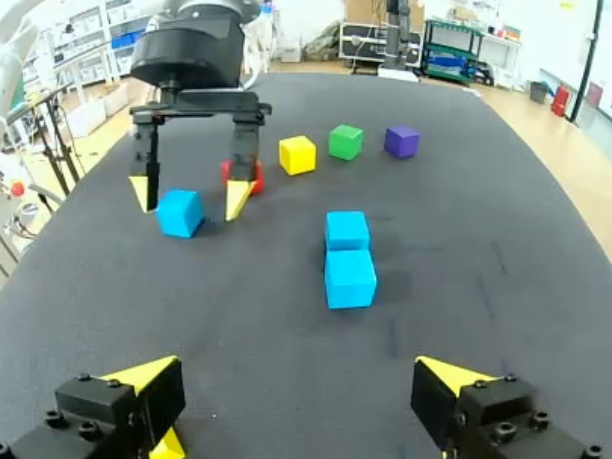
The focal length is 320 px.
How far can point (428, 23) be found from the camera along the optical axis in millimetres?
3216

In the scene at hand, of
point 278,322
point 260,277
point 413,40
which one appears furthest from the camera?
point 413,40

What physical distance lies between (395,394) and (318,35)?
431.2 cm

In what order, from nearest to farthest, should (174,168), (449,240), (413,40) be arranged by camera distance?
(449,240)
(174,168)
(413,40)

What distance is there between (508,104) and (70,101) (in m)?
5.563

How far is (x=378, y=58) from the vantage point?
3273 millimetres

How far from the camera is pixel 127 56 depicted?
3662 mm

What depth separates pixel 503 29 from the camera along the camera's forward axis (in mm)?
3275

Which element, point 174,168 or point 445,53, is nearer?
point 174,168

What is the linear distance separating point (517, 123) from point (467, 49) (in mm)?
1590

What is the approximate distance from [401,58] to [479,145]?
2335 millimetres

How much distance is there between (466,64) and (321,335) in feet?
14.383

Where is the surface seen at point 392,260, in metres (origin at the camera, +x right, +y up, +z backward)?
(0.071, -0.025, -0.255)

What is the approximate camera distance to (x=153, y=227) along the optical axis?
284mm

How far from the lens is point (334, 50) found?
3689 millimetres

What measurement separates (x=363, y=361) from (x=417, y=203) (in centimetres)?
18.3

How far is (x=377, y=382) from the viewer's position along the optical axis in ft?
0.588

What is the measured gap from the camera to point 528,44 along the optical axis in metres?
3.315

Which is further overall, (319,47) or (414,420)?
(319,47)

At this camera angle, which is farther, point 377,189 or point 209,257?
point 377,189

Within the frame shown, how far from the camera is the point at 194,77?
0.215 metres

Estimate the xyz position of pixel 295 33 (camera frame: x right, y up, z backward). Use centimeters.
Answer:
(-13.9, 254.2, -357.5)

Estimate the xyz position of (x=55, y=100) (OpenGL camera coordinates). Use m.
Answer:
(-1.209, 0.651, -1.095)
